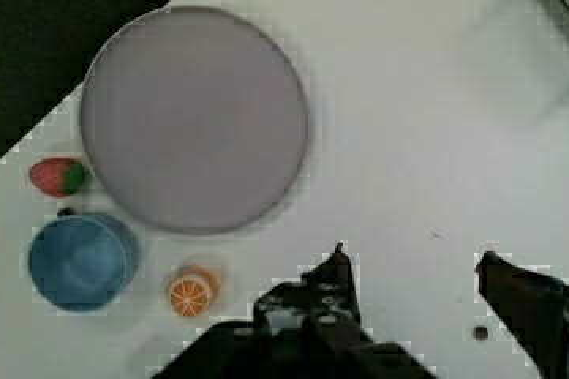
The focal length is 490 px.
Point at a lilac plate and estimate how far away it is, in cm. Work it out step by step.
Location: (195, 119)
Opposite edges: (79, 120), (308, 120)
Size in pixels = 308 - 79 = 229 px
Real size ≈ 24.1 cm
Distance = focal length × real size / size in pixels = 490 × 24.1 / 229 = 51.6 cm
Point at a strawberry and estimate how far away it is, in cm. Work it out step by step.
Location: (56, 176)
Opposite edges: (57, 158), (57, 198)
Size in pixels = 198 - 158 = 40 px
Real size ≈ 4.1 cm
Distance = focal length × real size / size in pixels = 490 × 4.1 / 40 = 50.2 cm
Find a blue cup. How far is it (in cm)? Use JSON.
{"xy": [79, 261], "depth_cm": 52.2}
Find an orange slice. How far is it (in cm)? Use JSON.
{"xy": [192, 291], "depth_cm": 50.3}
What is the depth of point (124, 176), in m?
0.525
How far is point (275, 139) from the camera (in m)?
0.528
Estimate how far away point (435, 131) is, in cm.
53.3
